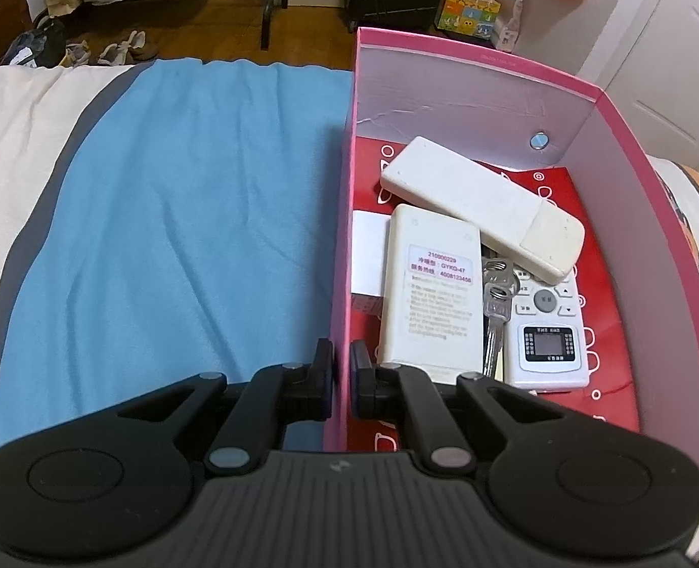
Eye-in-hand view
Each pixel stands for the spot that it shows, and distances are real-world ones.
Input: So how far is pixel (61, 79) from pixel (572, 219)?
Output: Roughly 54.2 cm in a straight line.
Input: distance from pixel (261, 127) to pixel (449, 184)?
Output: It comes to 16.5 cm.
Input: What's nearer the camera in this picture, pixel (572, 219) or pixel (81, 364)?
Output: Pixel (81, 364) sits closer.
Input: depth from camera for pixel (449, 184)
Output: I'd say 24.5 cm.
Input: From the camera's viewpoint, is pixel (595, 33) closer in than pixel (61, 79)?
Output: no
Input: please estimate depth for pixel (488, 150)
Output: Pixel (488, 150) sits about 29.4 cm away.
